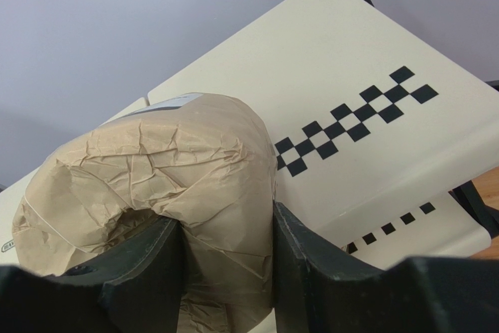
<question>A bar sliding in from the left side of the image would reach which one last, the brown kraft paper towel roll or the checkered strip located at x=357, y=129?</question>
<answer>the checkered strip</answer>
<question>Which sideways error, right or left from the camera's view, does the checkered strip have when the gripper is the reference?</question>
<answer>right</answer>
